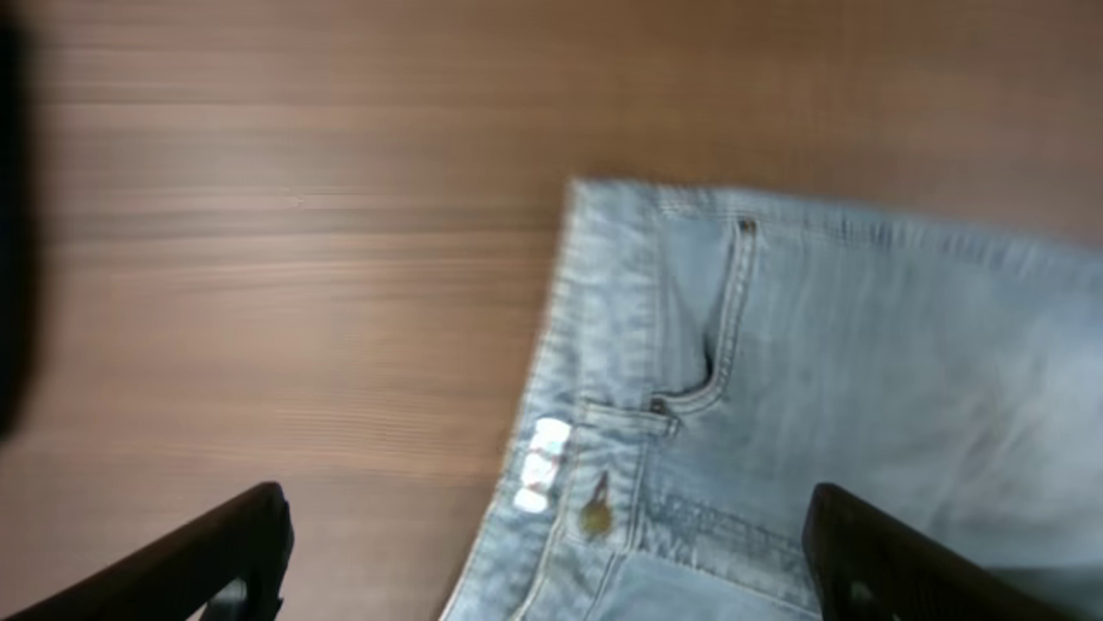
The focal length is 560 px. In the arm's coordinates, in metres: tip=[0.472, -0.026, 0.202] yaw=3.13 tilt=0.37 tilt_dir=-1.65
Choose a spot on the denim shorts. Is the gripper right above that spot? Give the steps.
Denim shorts: at (798, 342)
Spot straight below the gripper: (539, 339)
Gap right in the picture ≈ 0.149 m
Gap up in the picture ≈ -0.001 m
Picture right, in the arm's axes = (cos(yaw), sin(yaw)) = (cos(3.13), sin(3.13)) = (-1.000, 0.012)
Picture up, in the arm's axes = (-sin(yaw), cos(yaw)) = (-0.012, -1.000)
Move = gap right × picture right + gap up × picture up = 0.149 × (-1.000, 0.012) + (-0.001) × (-0.012, -1.000) = (-0.149, 0.003) m
Goal = tip + move = (0.472, -0.026) + (-0.149, 0.003) = (0.323, -0.023) m
Distance to move = √((-0.149)² + 0.003²) = 0.149 m
Lined up (within 0.02 m)? 0.149 ≥ 0.02, so no
